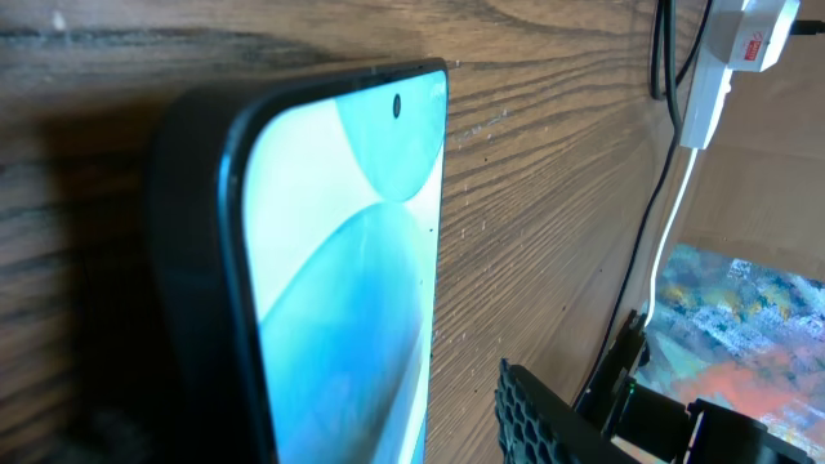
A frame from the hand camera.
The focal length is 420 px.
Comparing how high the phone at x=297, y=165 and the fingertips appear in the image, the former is higher.
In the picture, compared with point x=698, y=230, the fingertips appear lower.
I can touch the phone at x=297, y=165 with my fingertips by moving 14 mm to the left, 56 mm up and 19 mm back.
